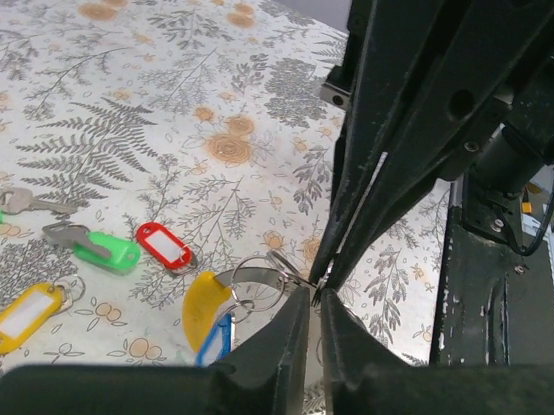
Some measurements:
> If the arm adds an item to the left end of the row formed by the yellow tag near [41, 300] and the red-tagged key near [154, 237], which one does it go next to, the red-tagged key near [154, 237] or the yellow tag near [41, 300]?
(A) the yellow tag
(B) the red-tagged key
A
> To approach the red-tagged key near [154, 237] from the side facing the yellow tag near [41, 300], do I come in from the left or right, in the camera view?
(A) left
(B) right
A
